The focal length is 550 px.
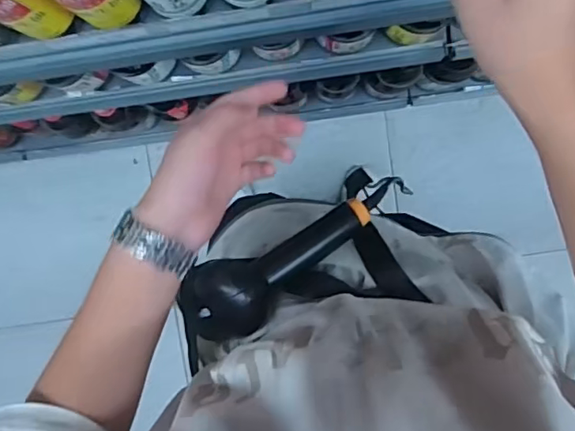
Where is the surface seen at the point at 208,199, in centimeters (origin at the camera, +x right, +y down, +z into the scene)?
(-5.9, -1.2, 40.8)

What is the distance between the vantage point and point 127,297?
38.4 cm

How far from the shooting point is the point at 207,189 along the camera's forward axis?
0.40 meters

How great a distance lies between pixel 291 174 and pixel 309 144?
0.09 metres

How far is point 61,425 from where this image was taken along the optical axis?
1.161 feet

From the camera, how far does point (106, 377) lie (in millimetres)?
379

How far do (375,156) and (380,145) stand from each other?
3.1cm

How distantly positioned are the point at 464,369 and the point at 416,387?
0.113ft

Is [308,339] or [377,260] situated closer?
[308,339]

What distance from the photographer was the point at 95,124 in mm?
1141

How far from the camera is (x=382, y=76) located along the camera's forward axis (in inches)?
40.61

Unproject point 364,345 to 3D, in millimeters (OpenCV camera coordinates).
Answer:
(43, 73, 311)

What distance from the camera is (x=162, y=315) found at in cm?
40.9

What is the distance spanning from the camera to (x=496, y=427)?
9.77 inches

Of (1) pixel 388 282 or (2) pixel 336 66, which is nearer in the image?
(1) pixel 388 282

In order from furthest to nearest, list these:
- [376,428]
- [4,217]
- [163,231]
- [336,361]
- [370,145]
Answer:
[4,217], [370,145], [163,231], [336,361], [376,428]

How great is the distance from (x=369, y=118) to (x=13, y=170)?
38.39 inches

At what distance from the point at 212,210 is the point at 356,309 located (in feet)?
0.44

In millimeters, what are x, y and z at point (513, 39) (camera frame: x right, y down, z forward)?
(127, -99, 311)

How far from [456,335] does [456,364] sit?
3.6cm

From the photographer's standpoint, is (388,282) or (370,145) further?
(370,145)

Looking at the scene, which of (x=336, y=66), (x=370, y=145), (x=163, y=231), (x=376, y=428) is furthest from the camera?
(x=370, y=145)

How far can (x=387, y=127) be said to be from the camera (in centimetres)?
137.5
